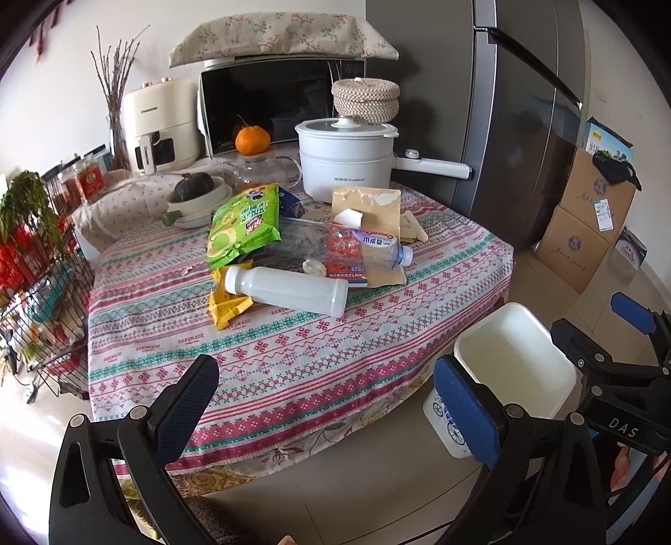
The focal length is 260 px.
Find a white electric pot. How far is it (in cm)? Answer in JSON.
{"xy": [341, 152], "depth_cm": 47.5}
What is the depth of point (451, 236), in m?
0.49
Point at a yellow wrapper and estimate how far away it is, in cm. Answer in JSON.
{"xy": [224, 305], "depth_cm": 32.7}
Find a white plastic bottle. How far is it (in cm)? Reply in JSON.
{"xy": [271, 286], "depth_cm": 33.4}
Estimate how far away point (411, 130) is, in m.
0.71
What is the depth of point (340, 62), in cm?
51.3
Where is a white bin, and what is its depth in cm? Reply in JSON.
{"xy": [508, 352], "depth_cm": 43.7}
